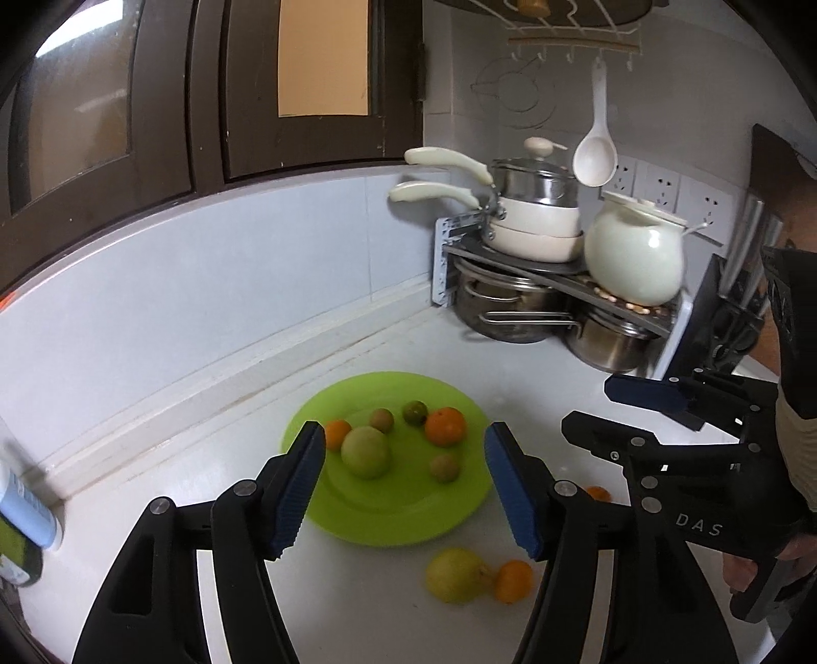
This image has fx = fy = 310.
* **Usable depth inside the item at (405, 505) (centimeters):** 1.5
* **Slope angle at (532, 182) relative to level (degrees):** 85
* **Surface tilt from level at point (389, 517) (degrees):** 21
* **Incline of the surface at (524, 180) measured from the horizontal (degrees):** 86
